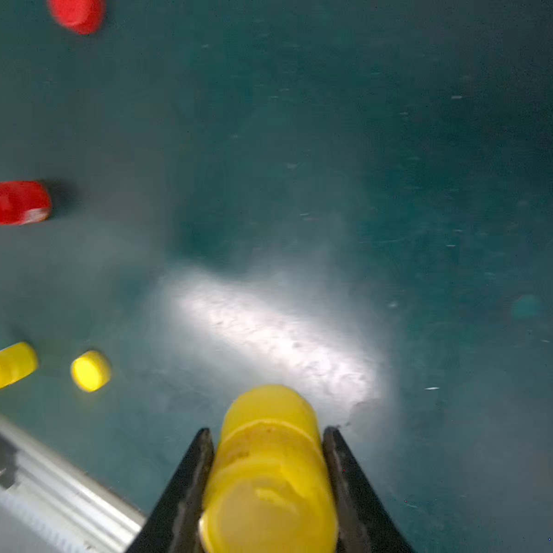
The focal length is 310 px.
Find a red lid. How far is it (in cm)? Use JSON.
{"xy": [85, 21], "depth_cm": 21.5}
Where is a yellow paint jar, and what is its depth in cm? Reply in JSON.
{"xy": [11, 363], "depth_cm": 30.7}
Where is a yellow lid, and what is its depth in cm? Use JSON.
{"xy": [91, 369], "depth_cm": 29.1}
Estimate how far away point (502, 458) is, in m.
0.197
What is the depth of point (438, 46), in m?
0.162
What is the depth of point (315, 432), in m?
0.087
